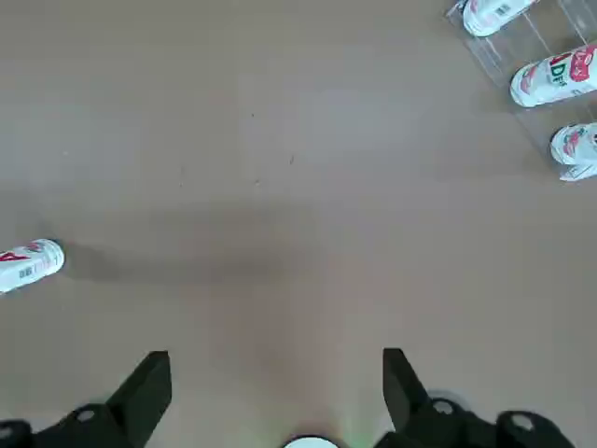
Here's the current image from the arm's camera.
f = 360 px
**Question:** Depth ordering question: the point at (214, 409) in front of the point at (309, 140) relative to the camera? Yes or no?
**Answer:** no

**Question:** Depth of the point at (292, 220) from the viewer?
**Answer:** approx. 643 mm

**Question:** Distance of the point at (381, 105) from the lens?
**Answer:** approx. 603 mm

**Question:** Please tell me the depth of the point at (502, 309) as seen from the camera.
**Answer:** approx. 666 mm

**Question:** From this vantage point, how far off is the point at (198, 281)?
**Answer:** approx. 668 mm

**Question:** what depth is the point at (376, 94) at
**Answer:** approx. 600 mm

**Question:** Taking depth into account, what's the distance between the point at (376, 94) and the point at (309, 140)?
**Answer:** approx. 134 mm

